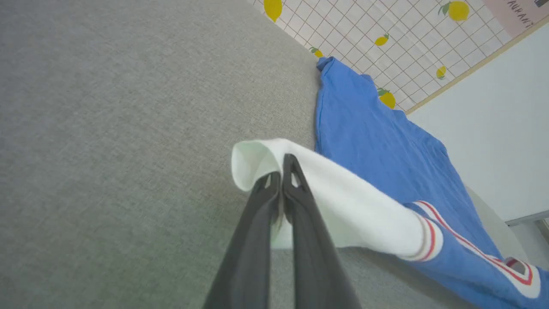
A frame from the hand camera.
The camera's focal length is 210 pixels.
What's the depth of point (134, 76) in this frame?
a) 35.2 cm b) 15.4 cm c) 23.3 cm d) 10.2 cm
b
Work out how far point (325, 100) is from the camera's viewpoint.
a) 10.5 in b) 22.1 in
a
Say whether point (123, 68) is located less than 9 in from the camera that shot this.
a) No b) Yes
b
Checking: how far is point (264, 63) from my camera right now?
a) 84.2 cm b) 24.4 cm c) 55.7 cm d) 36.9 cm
b
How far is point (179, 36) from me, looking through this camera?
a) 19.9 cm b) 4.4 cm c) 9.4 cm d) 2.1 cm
a
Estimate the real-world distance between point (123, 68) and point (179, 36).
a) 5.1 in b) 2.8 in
b
